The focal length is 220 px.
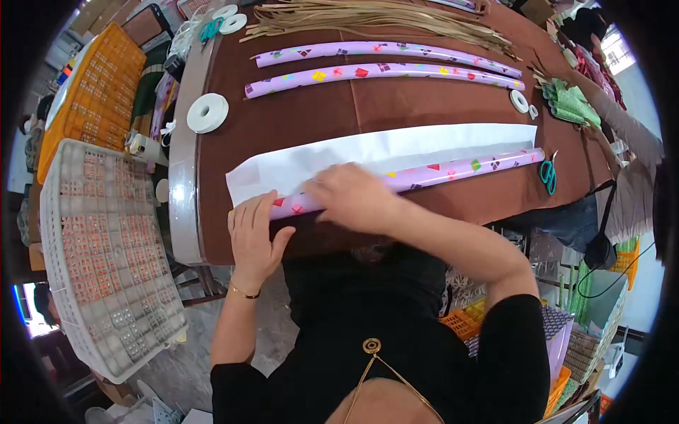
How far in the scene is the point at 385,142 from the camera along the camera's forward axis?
348 millimetres

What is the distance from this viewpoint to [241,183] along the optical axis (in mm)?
330

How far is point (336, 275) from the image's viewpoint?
1.450 feet

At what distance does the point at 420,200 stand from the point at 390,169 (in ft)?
0.240

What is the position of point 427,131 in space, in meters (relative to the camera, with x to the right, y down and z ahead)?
(0.158, -0.143, 0.348)

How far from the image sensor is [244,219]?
287mm

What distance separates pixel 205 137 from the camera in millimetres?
343

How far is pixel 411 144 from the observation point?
1.143 ft

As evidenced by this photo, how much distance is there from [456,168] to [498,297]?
0.727 feet

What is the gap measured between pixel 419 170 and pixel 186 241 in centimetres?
43.5

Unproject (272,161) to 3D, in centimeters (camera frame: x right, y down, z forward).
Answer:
(-10.7, -8.0, 33.3)

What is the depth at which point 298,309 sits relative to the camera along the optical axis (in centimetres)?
47.1

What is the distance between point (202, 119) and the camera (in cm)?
32.1

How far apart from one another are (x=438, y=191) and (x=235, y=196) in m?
0.342

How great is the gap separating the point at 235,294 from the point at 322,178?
0.752ft

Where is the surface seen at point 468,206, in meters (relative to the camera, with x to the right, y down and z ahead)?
(0.242, -0.008, 0.354)

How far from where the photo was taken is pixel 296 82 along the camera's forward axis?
13.19 inches
